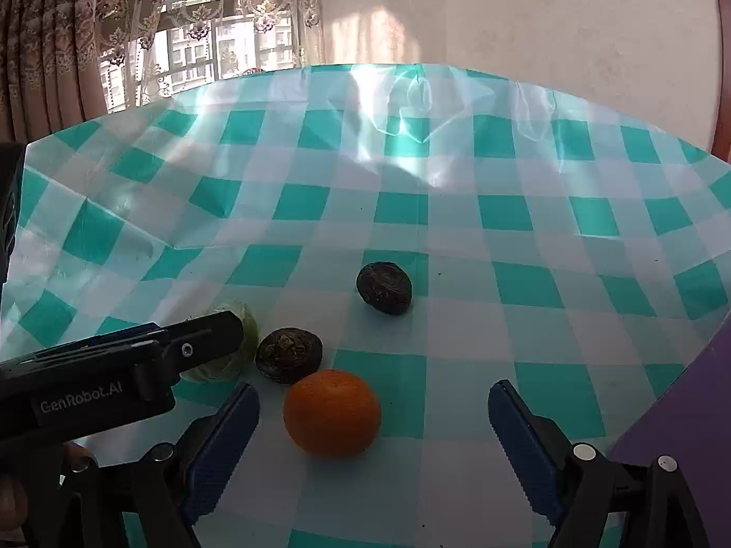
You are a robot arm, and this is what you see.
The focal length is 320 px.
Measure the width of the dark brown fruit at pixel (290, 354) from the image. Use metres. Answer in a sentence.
Width-wise, the dark brown fruit at pixel (290, 354) comes in at 0.038 m.
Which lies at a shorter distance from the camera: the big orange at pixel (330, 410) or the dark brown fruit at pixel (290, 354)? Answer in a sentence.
For the big orange at pixel (330, 410) versus the dark brown fruit at pixel (290, 354), closer to the camera is the big orange.
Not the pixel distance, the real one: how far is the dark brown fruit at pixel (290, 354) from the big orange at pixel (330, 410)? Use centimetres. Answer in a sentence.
The distance separating the dark brown fruit at pixel (290, 354) and the big orange at pixel (330, 410) is roughly 5.5 cm.
